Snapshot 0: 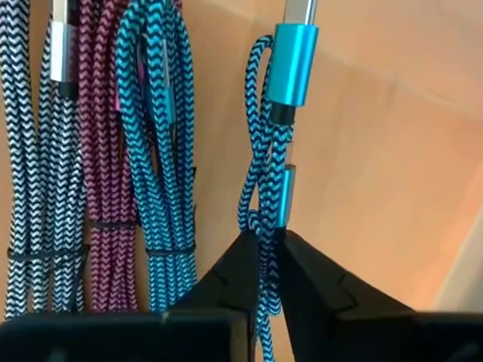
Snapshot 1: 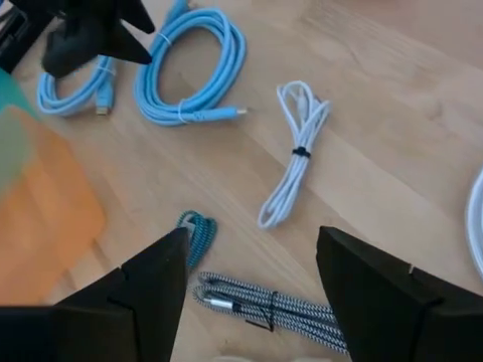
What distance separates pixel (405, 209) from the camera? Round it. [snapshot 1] It's about 24 centimetres away.
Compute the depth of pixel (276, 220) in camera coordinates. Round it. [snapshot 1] About 25 centimetres from the camera.
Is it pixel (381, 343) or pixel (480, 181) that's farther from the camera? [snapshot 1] Pixel (480, 181) lies farther out.
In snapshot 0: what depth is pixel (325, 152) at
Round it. Depth: 15 centimetres.
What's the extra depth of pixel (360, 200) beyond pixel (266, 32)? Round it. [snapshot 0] Approximately 4 centimetres.
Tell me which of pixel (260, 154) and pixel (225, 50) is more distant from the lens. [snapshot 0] Pixel (225, 50), it's more distant.
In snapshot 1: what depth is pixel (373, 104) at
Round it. 26 centimetres from the camera.
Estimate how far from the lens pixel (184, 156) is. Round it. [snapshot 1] Looks like 32 centimetres.
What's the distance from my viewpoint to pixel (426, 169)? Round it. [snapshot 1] 24 centimetres.
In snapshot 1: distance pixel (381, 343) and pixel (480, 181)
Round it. Around 18 centimetres.
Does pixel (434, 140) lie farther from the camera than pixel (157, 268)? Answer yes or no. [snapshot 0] Yes
